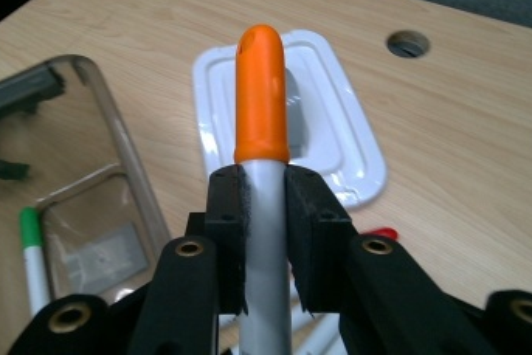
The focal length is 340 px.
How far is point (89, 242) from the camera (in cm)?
32.4
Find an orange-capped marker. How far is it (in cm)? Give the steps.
Position in the image: (262, 123)
Edges: (236, 94), (284, 93)
Size in pixels = sqrt((284 - 236)**2 + (94 - 93)**2) = 48 px
Actual size ~ 1.5 cm
Distance = focal length * actual size / size in pixels = 340 * 1.5 / 48 = 10.6 cm
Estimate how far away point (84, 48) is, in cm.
46.9
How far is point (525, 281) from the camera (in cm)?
26.3
